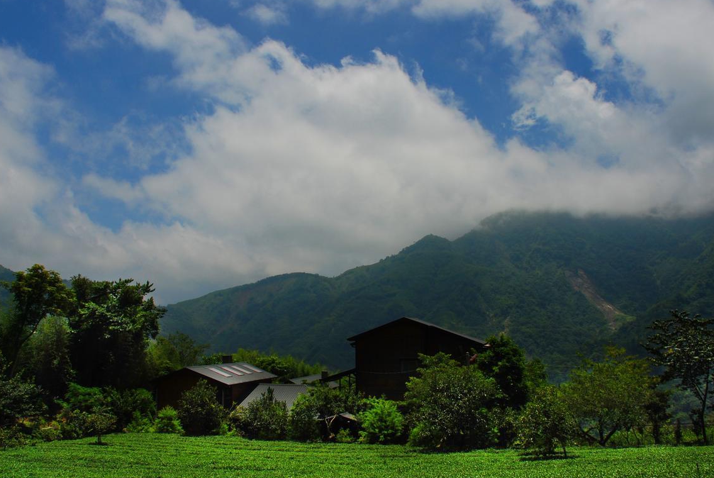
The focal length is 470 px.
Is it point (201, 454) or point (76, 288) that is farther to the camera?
point (76, 288)

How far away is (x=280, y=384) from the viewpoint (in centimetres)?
3888

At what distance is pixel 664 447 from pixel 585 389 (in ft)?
15.6

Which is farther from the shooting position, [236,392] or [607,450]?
[236,392]

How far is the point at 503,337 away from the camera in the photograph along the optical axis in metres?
30.5

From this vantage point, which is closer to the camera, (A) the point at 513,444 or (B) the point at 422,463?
(B) the point at 422,463

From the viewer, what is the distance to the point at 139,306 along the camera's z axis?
43283 mm

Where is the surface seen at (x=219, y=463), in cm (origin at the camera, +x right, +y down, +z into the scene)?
(-560, 922, 1940)

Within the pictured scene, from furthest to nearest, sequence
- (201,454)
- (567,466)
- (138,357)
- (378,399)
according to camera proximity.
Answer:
(138,357)
(378,399)
(201,454)
(567,466)

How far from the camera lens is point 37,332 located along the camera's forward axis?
1484 inches

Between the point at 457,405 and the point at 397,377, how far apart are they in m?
11.0

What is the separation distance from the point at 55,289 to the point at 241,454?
21595 millimetres

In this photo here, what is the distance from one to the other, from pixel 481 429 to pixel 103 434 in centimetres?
2497

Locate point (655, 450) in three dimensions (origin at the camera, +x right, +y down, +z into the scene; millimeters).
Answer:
(13470, 9554, 21050)

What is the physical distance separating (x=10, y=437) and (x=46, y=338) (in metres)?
12.4

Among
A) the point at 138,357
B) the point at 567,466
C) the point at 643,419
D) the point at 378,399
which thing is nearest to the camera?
the point at 567,466

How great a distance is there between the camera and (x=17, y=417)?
29.7 meters

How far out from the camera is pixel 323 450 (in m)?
24.4

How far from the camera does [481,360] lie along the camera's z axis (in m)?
29.9

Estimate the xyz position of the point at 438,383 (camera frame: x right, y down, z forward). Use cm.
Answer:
(432, 768, 2500)

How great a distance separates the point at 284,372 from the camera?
64.1 meters

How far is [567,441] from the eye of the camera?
66.7ft

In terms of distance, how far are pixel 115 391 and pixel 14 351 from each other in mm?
7530
